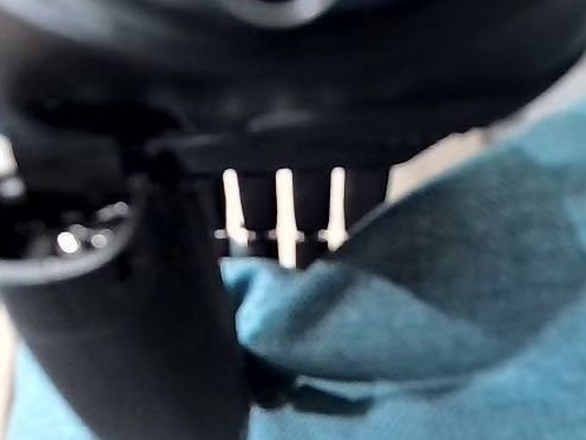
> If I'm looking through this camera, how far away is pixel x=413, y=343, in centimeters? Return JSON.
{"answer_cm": 9.6}
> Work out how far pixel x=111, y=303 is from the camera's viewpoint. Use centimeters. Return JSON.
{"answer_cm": 6.1}
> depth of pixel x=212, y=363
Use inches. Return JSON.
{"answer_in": 3.1}
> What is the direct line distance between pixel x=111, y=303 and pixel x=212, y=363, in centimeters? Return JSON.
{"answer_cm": 2.8}
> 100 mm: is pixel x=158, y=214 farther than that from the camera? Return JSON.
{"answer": false}
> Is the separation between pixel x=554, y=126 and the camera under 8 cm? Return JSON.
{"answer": false}
